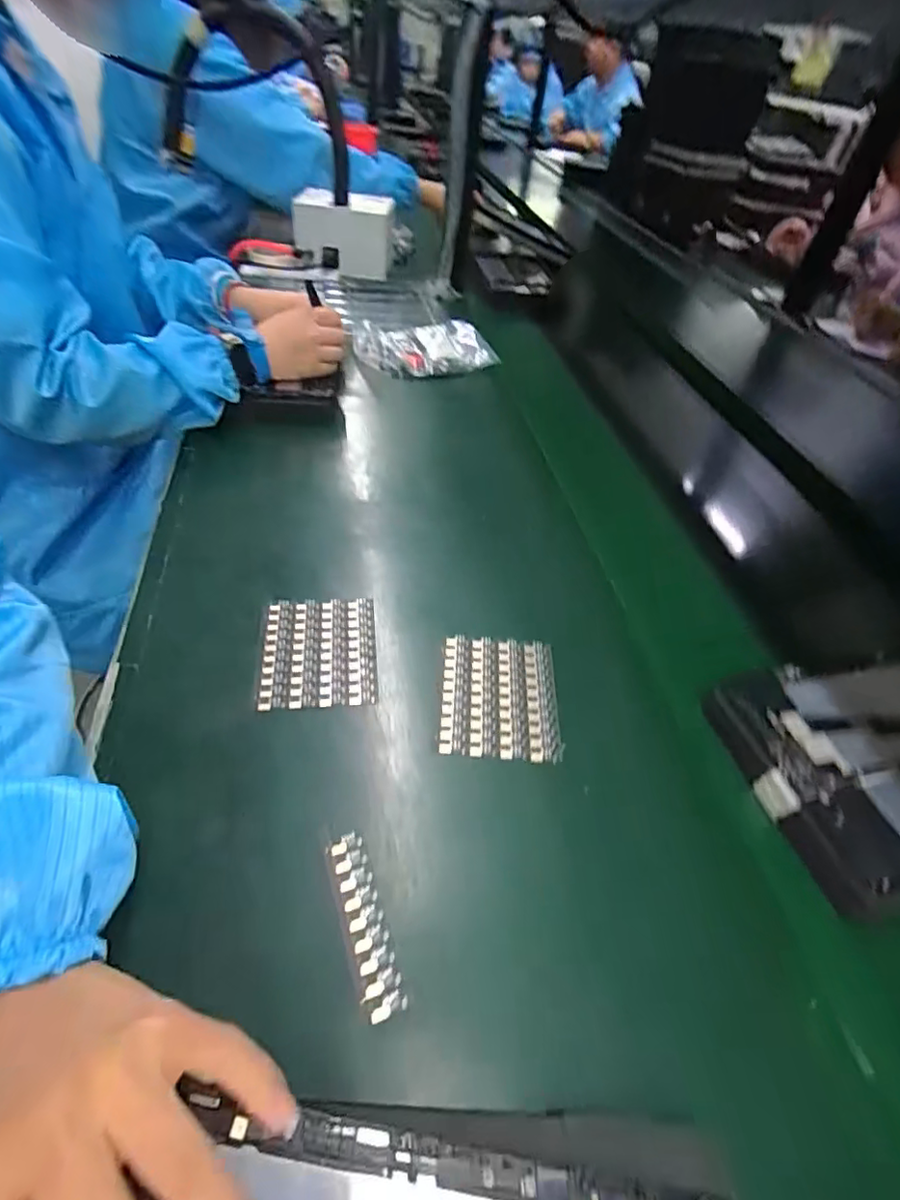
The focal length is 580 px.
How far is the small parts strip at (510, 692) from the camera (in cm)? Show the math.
Edges: (510, 639), (510, 759)
Physical size ≈ 8.5 cm
Size in the image = 759 - 639 = 120 px
Distance from the camera = focal length * physical size / size in the image = 580 * 8.5 / 120 = 41.1 cm
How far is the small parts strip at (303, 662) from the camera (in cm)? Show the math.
Edges: (307, 601), (300, 709)
Physical size ≈ 7.9 cm
Size in the image = sqrt((307 - 300)^2 + (709 - 601)^2) = 108 px
Distance from the camera = focal length * physical size / size in the image = 580 * 7.9 / 108 = 42.4 cm
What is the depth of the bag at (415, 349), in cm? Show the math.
Edges: (352, 352), (492, 349)
Physical size ≈ 19.2 cm
Size in the image = sqrt((492 - 352)^2 + (352 - 349)^2) = 140 px
Distance from the camera = focal length * physical size / size in the image = 580 * 19.2 / 140 = 79.5 cm
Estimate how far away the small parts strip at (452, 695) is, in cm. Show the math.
Edges: (457, 635), (449, 755)
Physical size ≈ 8.4 cm
Size in the image = sqrt((457 - 449)^2 + (755 - 635)^2) = 120 px
Distance from the camera = focal length * physical size / size in the image = 580 * 8.4 / 120 = 40.6 cm
